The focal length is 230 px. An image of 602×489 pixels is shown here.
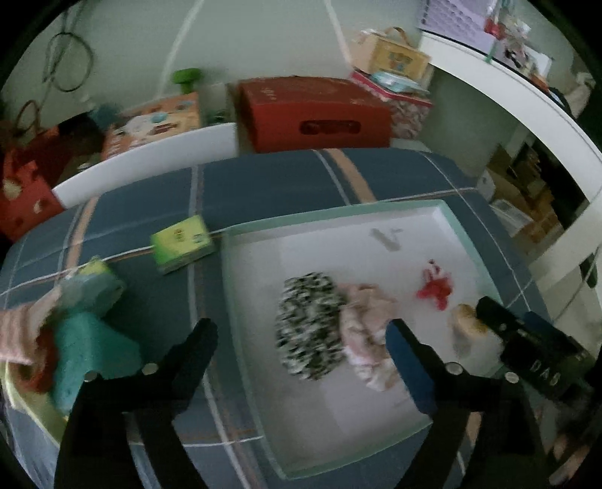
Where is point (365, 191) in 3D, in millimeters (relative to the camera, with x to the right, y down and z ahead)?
(96, -96, 316)

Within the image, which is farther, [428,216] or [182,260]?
[428,216]

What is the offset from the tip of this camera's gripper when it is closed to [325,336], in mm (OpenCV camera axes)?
(20, 25, 40)

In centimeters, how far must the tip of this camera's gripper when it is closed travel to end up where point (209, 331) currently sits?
5.3

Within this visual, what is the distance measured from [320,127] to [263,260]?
13.79 inches

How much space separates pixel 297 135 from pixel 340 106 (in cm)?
12.2

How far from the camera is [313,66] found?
0.51 metres

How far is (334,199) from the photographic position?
30.0cm

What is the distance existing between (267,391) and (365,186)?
0.969 feet

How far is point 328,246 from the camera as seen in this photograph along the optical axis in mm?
256

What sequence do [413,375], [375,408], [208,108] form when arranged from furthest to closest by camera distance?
[208,108], [375,408], [413,375]

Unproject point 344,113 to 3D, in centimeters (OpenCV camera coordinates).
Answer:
(9.9, -31.9, 42.9)

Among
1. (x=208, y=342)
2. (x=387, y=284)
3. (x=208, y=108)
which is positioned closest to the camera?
(x=208, y=342)

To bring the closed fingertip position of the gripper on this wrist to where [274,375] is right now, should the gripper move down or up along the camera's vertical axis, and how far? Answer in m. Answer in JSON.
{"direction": "down", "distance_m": 0.067}

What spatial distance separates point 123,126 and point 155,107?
0.09m

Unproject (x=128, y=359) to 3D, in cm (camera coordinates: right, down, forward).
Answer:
(-14.8, 8.7, 14.5)

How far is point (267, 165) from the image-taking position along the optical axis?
1.093 feet

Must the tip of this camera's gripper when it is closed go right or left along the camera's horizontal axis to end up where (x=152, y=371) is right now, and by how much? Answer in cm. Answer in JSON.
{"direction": "left", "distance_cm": 5.3}

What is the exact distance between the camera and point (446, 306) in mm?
210

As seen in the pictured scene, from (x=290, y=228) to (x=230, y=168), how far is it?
0.16m

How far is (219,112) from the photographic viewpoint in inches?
18.23

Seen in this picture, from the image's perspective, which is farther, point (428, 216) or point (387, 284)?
point (428, 216)

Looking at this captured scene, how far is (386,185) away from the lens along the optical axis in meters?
0.33

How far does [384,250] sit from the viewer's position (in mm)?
260

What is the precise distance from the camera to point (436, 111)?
729mm

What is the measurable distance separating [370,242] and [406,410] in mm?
190

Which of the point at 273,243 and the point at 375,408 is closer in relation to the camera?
the point at 375,408
